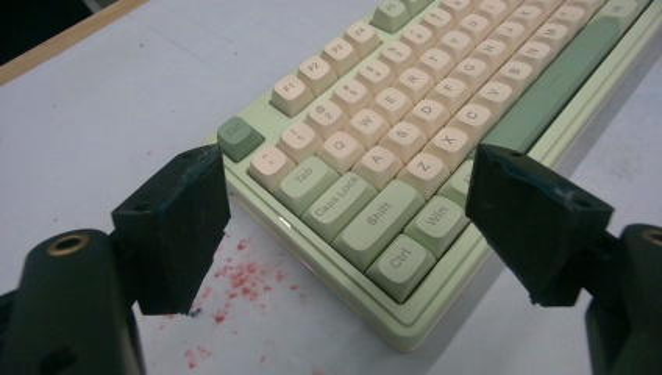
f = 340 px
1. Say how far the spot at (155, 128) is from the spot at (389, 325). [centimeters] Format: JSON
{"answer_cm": 21.0}
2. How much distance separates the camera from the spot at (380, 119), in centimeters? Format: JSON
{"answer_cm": 16.7}
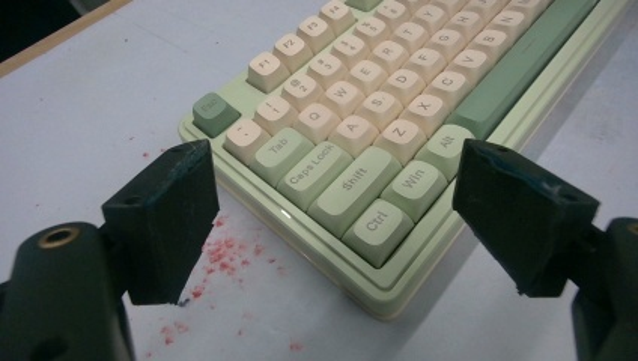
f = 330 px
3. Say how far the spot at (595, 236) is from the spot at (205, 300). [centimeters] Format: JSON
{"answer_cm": 14.1}
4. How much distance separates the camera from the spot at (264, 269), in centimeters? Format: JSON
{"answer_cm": 14.9}
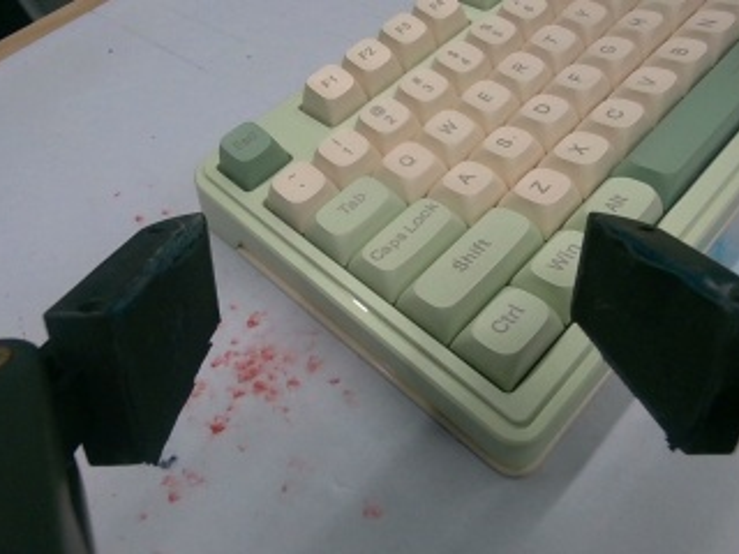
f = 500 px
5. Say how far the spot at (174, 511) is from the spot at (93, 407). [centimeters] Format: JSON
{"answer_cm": 7.9}
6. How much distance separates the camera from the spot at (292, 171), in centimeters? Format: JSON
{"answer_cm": 15.5}
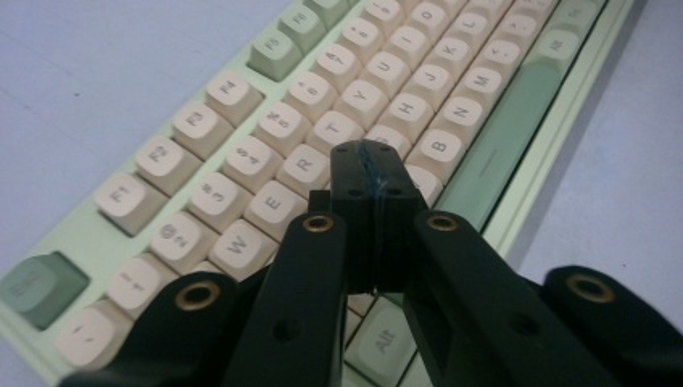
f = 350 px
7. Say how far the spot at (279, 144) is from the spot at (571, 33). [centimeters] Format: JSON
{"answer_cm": 13.6}
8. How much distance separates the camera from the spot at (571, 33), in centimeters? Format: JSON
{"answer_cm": 15.2}
